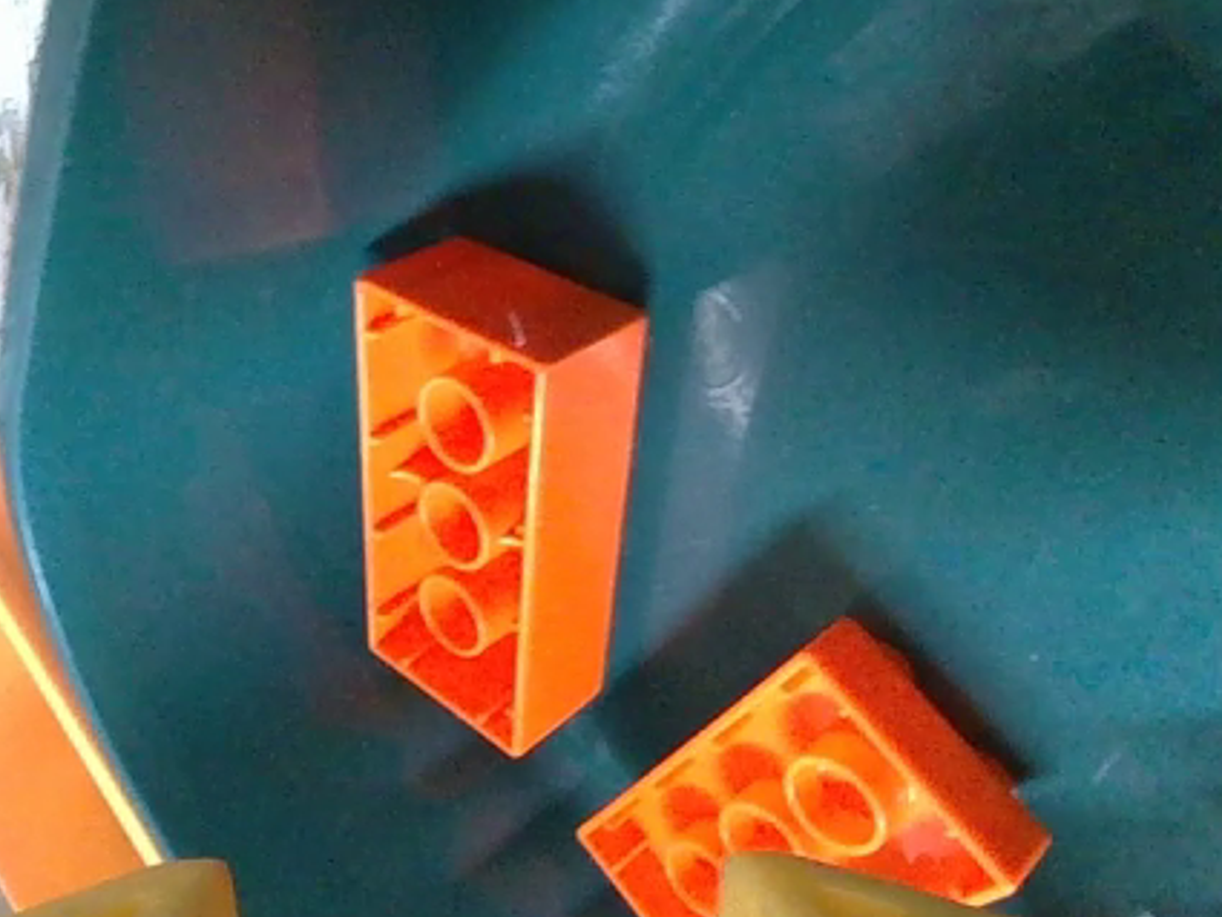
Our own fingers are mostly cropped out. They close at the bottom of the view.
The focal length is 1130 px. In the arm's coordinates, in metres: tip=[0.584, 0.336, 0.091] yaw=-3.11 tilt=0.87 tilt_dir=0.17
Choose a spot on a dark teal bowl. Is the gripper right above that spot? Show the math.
Dark teal bowl: at (993, 254)
Spot straight below the gripper: (892, 592)
Error right in the image ≈ 0.003 m
Error up in the image ≈ 0.042 m
Image right, in the arm's axes = (cos(yaw), sin(yaw)) = (cos(-3.11), sin(-3.11)) = (-1.000, -0.032)
Image up, in the arm's axes = (-sin(yaw), cos(yaw)) = (0.032, -1.000)
Move = error right * image right + error up * image up = 0.003 * (-1.000, -0.032) + 0.042 * (0.032, -1.000) = (-0.002, -0.042) m
Target = tip + move = (0.584, 0.336) + (-0.002, -0.042) = (0.582, 0.294) m
Length of the move = sqrt((-0.002)^2 + (-0.042)^2) = 0.042 m
Lined up (within 0.02 m)? 0.042 >= 0.02, so no
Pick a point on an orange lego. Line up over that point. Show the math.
Orange lego: at (495, 363)
Spot straight below the gripper: (892, 592)
Error right in the image ≈ -0.045 m
Error up in the image ≈ 0.019 m
Image right, in the arm's axes = (cos(yaw), sin(yaw)) = (cos(-3.11), sin(-3.11)) = (-1.000, -0.032)
Image up, in the arm's axes = (-sin(yaw), cos(yaw)) = (0.032, -1.000)
Move = error right * image right + error up * image up = -0.045 * (-1.000, -0.032) + 0.019 * (0.032, -1.000) = (0.046, -0.018) m
Target = tip + move = (0.584, 0.336) + (0.046, -0.018) = (0.630, 0.318) m
Length of the move = sqrt(0.046^2 + (-0.018)^2) = 0.049 m
Lined up before the move (within 0.02 m)? 0.049 >= 0.02, so no
